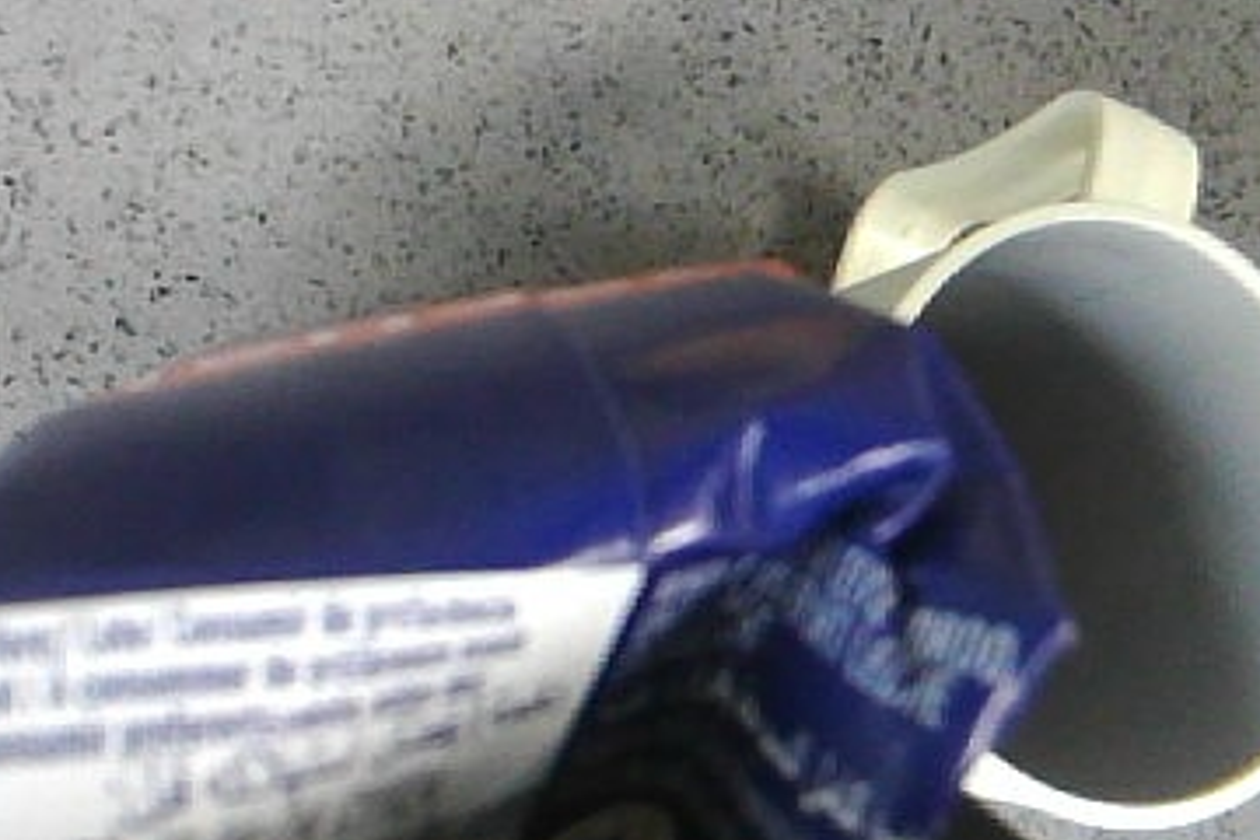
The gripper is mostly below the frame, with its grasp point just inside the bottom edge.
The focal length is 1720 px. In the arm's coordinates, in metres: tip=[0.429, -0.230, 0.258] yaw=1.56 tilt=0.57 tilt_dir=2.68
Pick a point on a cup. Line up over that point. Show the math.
Cup: at (1163, 390)
Spot straight below the gripper: (452, 808)
Offset right in the picture ≈ 0.145 m
Offset up in the picture ≈ 0.048 m
Picture right, in the arm's axes = (cos(yaw), sin(yaw)) = (cos(1.56), sin(1.56)) = (0.011, 1.000)
Picture up, in the arm's axes = (-sin(yaw), cos(yaw)) = (-1.000, 0.011)
Move = offset right × picture right + offset up × picture up = 0.145 × (0.011, 1.000) + 0.048 × (-1.000, 0.011) = (-0.046, 0.146) m
Goal = tip + move = (0.429, -0.230) + (-0.046, 0.146) = (0.383, -0.084) m
Length of the move = √((-0.046)² + 0.146²) = 0.153 m
Lined up already (within 0.02 m)? 0.153 ≥ 0.02, so no
